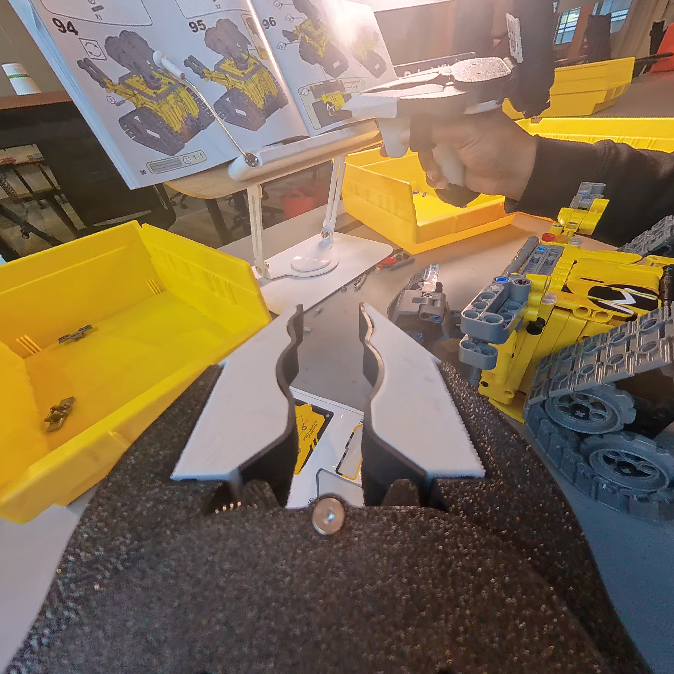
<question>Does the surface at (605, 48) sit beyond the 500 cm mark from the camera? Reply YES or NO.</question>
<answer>NO</answer>
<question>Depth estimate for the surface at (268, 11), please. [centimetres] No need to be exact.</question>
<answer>27 cm</answer>
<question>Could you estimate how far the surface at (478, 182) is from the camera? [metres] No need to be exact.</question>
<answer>0.31 m</answer>
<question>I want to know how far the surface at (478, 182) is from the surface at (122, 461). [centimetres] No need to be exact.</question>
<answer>38 cm</answer>
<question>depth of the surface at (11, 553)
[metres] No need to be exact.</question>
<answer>0.19 m</answer>
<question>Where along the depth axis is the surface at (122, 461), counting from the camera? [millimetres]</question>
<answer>65 mm</answer>
